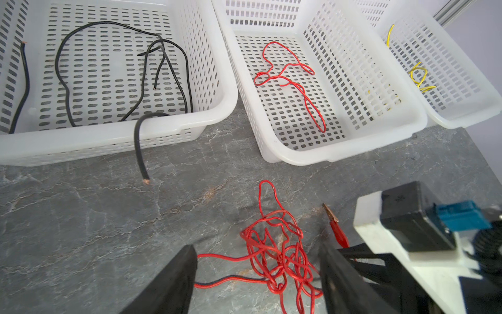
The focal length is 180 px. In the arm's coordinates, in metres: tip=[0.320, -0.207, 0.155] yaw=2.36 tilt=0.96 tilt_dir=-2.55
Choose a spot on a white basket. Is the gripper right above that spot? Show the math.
White basket: at (103, 64)
Where the gripper would land: (221, 253)
Offset right in the picture ≈ -0.194 m
Offset up in the picture ≈ 0.233 m
Picture right, in the arm's axes = (cos(yaw), sin(yaw)) = (cos(2.36), sin(2.36)) = (-0.710, 0.704)
Picture up, in the arm's axes = (-sin(yaw), cos(yaw)) = (-0.704, -0.710)
Move = offset right * picture right + offset up * picture up = -0.194 * (-0.710, 0.704) + 0.233 * (-0.704, -0.710) = (-0.026, -0.302) m
Goal = tip + move = (0.320, -0.207) + (-0.026, -0.302) = (0.294, -0.509) m
Length of the move = sqrt((-0.026)^2 + (-0.302)^2) = 0.303 m
Lined up (within 0.02 m)? 0.303 >= 0.02, so no
